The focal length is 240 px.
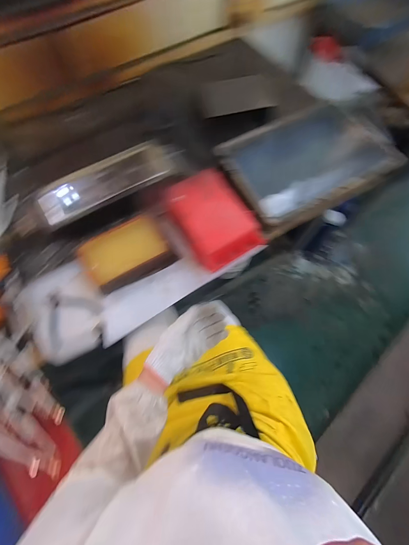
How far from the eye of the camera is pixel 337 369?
1.266 metres

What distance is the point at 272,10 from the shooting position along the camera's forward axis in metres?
0.940

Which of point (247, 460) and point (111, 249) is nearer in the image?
point (247, 460)

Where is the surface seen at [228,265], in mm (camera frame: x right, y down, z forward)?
(60, -18, 602)

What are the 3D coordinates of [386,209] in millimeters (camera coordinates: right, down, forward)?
(1203, -417, 1621)

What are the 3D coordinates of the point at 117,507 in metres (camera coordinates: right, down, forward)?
(-0.074, 0.200, 0.208)

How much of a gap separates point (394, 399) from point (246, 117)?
1264 mm

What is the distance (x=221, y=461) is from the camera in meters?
0.257

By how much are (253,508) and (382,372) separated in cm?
123.8

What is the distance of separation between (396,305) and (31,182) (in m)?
1.804

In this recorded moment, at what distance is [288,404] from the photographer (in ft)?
1.769

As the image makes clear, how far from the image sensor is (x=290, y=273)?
143.5 centimetres

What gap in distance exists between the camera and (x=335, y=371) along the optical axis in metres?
1.264

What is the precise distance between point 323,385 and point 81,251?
129.1 centimetres

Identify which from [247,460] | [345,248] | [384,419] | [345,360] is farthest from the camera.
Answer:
[345,248]

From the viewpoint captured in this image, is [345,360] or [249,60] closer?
[249,60]

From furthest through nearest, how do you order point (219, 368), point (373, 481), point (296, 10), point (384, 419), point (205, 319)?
point (384, 419) → point (296, 10) → point (373, 481) → point (219, 368) → point (205, 319)

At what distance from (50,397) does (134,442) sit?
353mm

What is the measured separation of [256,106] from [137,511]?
88.4cm

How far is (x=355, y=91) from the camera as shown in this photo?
1.118 m

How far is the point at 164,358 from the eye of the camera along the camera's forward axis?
42.9 centimetres

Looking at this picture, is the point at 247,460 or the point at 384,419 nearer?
the point at 247,460

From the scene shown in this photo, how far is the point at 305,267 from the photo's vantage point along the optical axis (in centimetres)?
151.6
